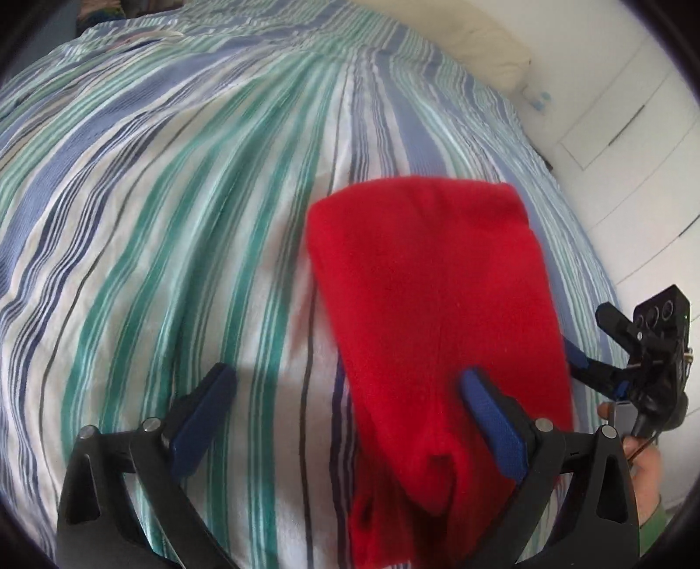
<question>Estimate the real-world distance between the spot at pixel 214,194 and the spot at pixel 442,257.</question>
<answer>12.6 centimeters</answer>
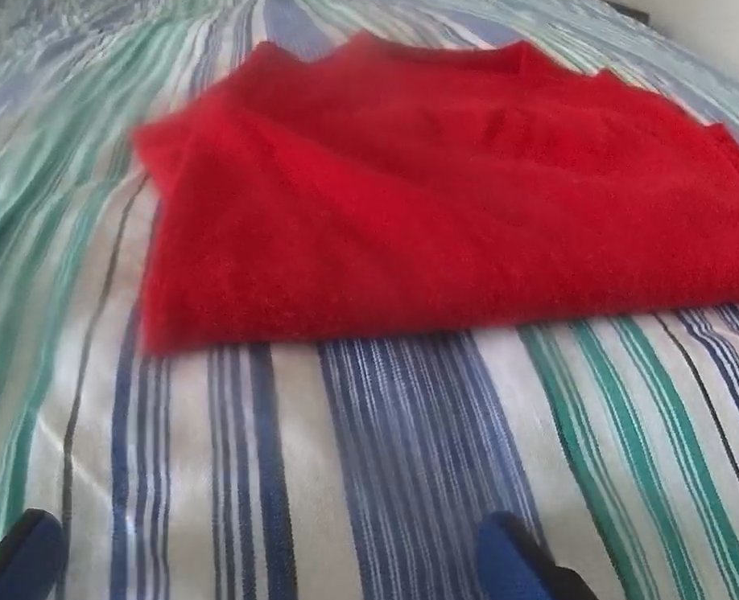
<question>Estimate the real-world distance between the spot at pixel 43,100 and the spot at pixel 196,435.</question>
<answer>35.4 centimeters</answer>
